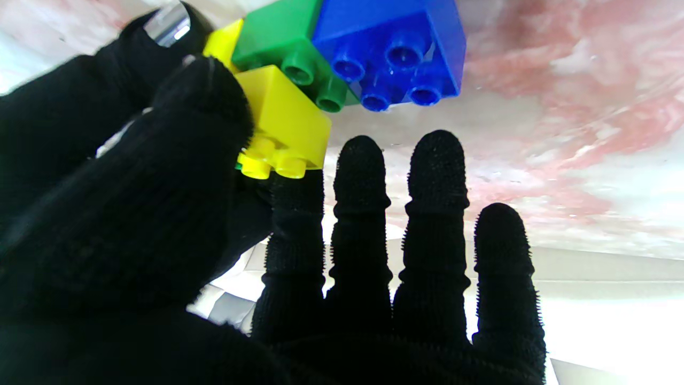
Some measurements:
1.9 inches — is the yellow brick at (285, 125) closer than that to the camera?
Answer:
No
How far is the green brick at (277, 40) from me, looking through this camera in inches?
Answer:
3 inches
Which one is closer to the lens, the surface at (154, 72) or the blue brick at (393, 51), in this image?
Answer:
The blue brick at (393, 51)
